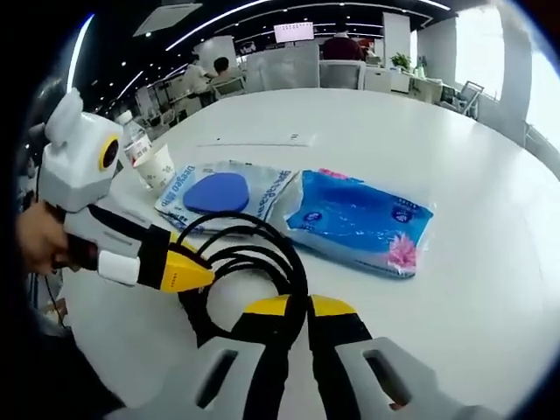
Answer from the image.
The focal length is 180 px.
distance from the paper cup seen at (x=157, y=166) to the blue wet-wipe pack seen at (x=363, y=219) is roughly 12.1in
From the surface at (x=392, y=170) to the surface at (x=152, y=194) it is 17.6in.
The surface at (x=320, y=148) sits deeper in the scene than the blue wet-wipe pack seen at (x=363, y=219), by 5.8in.
